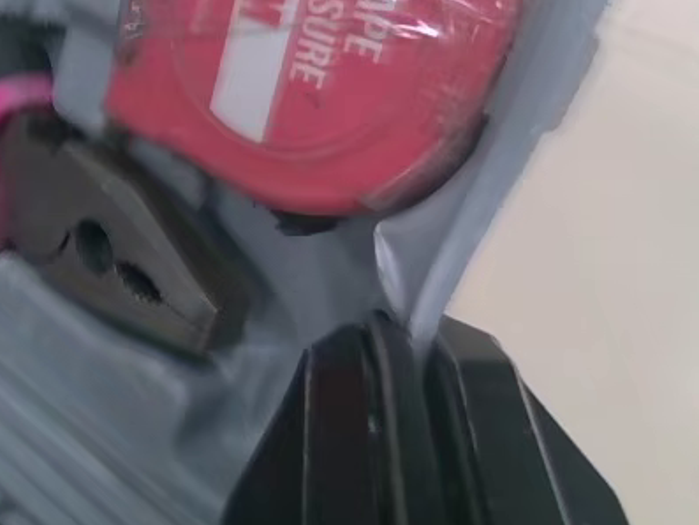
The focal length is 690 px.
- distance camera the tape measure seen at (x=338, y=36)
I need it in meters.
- 0.085 meters
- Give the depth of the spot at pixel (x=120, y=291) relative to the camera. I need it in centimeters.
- 11.8 centimeters
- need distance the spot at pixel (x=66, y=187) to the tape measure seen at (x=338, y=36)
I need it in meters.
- 0.064 meters
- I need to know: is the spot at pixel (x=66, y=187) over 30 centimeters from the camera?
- nope
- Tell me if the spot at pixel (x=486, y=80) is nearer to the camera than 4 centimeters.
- nope
